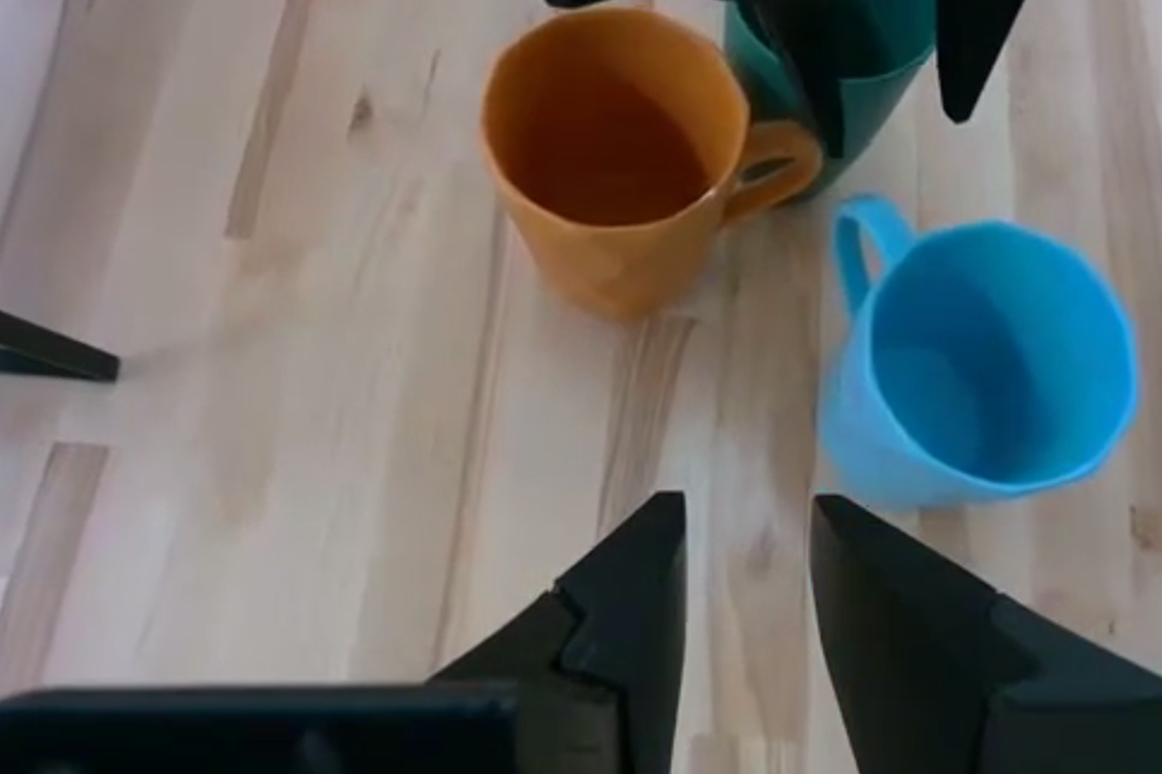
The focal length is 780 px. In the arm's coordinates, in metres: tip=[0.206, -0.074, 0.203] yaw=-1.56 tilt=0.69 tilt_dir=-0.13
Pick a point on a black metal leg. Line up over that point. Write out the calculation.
Black metal leg: at (30, 349)
Where the gripper would land: (651, 609)
Offset right in the image ≈ -0.222 m
Offset up in the image ≈ 0.084 m
Image right, in the arm's axes = (cos(yaw), sin(yaw)) = (cos(-1.56), sin(-1.56)) = (0.011, -1.000)
Image up, in the arm's axes = (-sin(yaw), cos(yaw)) = (1.000, 0.011)
Move = offset right * image right + offset up * image up = -0.222 * (0.011, -1.000) + 0.084 * (1.000, 0.011) = (0.082, 0.223) m
Target = tip + move = (0.206, -0.074) + (0.082, 0.223) = (0.288, 0.149) m
Length of the move = sqrt(0.082^2 + 0.223^2) = 0.238 m
Already lined up (within 0.02 m)? 0.238 >= 0.02, so no
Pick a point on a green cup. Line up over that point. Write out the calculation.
Green cup: at (874, 25)
Where the gripper would land: (651, 609)
Offset right in the image ≈ 0.081 m
Offset up in the image ≈ 0.220 m
Image right, in the arm's axes = (cos(yaw), sin(yaw)) = (cos(-1.56), sin(-1.56)) = (0.011, -1.000)
Image up, in the arm's axes = (-sin(yaw), cos(yaw)) = (1.000, 0.011)
Move = offset right * image right + offset up * image up = 0.081 * (0.011, -1.000) + 0.220 * (1.000, 0.011) = (0.221, -0.079) m
Target = tip + move = (0.206, -0.074) + (0.221, -0.079) = (0.427, -0.153) m
Length of the move = sqrt(0.221^2 + (-0.079)^2) = 0.235 m
Already lined up (within 0.02 m)? 0.235 >= 0.02, so no
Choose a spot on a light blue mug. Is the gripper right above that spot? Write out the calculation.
Light blue mug: at (980, 385)
Where the gripper would land: (651, 609)
Offset right in the image ≈ 0.133 m
Offset up in the image ≈ 0.088 m
Image right, in the arm's axes = (cos(yaw), sin(yaw)) = (cos(-1.56), sin(-1.56)) = (0.011, -1.000)
Image up, in the arm's axes = (-sin(yaw), cos(yaw)) = (1.000, 0.011)
Move = offset right * image right + offset up * image up = 0.133 * (0.011, -1.000) + 0.088 * (1.000, 0.011) = (0.089, -0.132) m
Target = tip + move = (0.206, -0.074) + (0.089, -0.132) = (0.295, -0.206) m
Length of the move = sqrt(0.089^2 + (-0.132)^2) = 0.159 m
Lined up (within 0.02 m)? 0.159 >= 0.02, so no
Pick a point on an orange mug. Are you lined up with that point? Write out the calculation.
Orange mug: at (621, 140)
Where the gripper would land: (651, 609)
Offset right in the image ≈ -0.017 m
Offset up in the image ≈ 0.185 m
Image right, in the arm's axes = (cos(yaw), sin(yaw)) = (cos(-1.56), sin(-1.56)) = (0.011, -1.000)
Image up, in the arm's axes = (-sin(yaw), cos(yaw)) = (1.000, 0.011)
Move = offset right * image right + offset up * image up = -0.017 * (0.011, -1.000) + 0.185 * (1.000, 0.011) = (0.185, 0.019) m
Target = tip + move = (0.206, -0.074) + (0.185, 0.019) = (0.391, -0.055) m
Length of the move = sqrt(0.185^2 + 0.019^2) = 0.186 m
Lined up (within 0.02 m)? 0.186 >= 0.02, so no
